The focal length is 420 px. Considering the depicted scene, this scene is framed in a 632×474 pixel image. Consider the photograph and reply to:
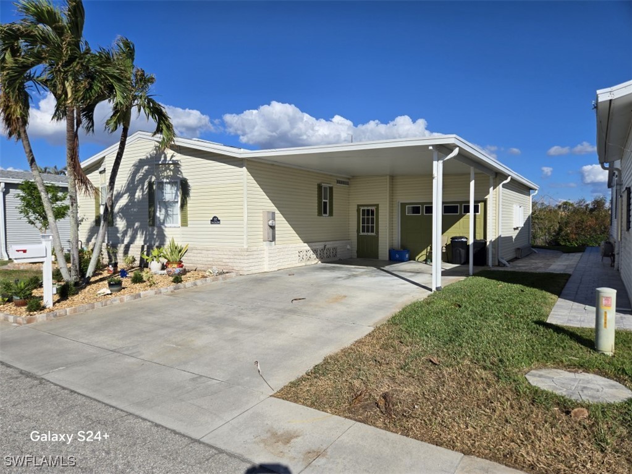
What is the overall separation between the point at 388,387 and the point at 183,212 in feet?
33.0

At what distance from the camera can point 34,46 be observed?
27.4 feet

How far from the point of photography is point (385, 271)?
483 inches

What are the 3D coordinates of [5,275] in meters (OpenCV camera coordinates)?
(-9.25, 1.14, 12.54)

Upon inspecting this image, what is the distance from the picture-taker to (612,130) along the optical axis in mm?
7921

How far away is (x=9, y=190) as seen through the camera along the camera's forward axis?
17.3m

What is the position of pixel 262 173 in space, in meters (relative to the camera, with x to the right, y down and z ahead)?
(-1.53, -1.81, 12.10)

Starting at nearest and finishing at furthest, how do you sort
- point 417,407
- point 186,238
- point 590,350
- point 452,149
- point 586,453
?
1. point 586,453
2. point 417,407
3. point 590,350
4. point 452,149
5. point 186,238

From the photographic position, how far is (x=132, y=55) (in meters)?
9.65

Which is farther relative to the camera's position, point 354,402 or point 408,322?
point 408,322

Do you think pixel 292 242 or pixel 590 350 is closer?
pixel 590 350

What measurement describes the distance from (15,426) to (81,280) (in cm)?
716

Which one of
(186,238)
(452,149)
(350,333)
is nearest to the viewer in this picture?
(350,333)

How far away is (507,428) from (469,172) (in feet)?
38.0

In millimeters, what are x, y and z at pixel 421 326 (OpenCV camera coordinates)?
(1537, 1310, 6159)

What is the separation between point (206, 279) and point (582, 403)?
879cm

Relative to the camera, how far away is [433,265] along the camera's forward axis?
9.11 metres

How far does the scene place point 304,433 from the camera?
3471mm

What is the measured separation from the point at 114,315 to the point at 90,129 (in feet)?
15.7

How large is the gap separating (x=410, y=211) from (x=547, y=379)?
11.5 meters

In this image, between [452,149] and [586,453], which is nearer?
[586,453]

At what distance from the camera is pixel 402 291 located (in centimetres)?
907

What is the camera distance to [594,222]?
77.1ft
